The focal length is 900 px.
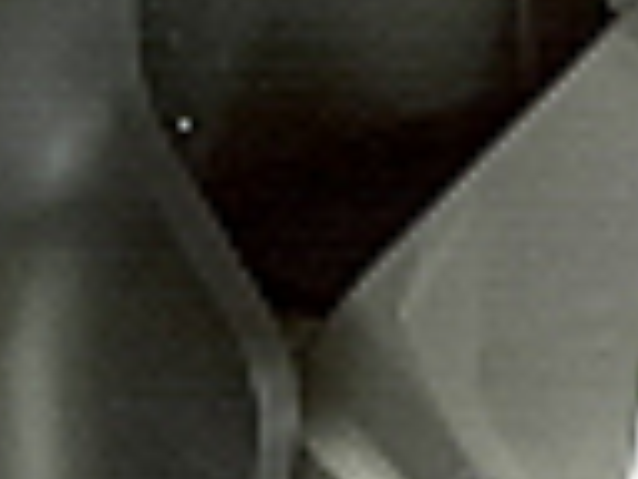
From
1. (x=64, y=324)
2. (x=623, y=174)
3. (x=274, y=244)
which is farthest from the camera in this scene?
(x=274, y=244)

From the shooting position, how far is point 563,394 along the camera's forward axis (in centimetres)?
17.0

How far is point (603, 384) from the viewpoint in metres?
0.166

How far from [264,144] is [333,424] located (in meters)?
0.099

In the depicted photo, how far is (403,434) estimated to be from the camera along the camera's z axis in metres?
0.186

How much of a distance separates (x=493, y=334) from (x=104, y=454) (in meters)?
0.086

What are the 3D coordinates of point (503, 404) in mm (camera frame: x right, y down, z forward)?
(35, 31, 176)

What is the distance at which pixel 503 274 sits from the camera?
171 millimetres

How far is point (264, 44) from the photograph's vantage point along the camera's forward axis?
0.254 meters

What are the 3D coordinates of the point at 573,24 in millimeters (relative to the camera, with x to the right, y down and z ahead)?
(90, -77, 329)

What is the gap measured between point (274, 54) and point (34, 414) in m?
0.125

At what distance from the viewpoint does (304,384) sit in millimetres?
196

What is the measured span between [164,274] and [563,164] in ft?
0.261

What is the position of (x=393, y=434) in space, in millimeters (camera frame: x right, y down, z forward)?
(15, 40, 187)

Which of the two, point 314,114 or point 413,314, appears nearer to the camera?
point 413,314

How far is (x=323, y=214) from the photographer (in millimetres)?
285

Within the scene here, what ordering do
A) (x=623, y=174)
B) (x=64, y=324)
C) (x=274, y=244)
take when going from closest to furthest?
(x=623, y=174) < (x=64, y=324) < (x=274, y=244)

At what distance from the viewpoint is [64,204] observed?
17.9 centimetres

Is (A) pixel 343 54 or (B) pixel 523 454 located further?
(A) pixel 343 54

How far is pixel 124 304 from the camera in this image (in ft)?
0.600

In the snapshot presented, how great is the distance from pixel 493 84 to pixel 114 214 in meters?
0.189

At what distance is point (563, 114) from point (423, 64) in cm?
15.0

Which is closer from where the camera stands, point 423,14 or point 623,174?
point 623,174
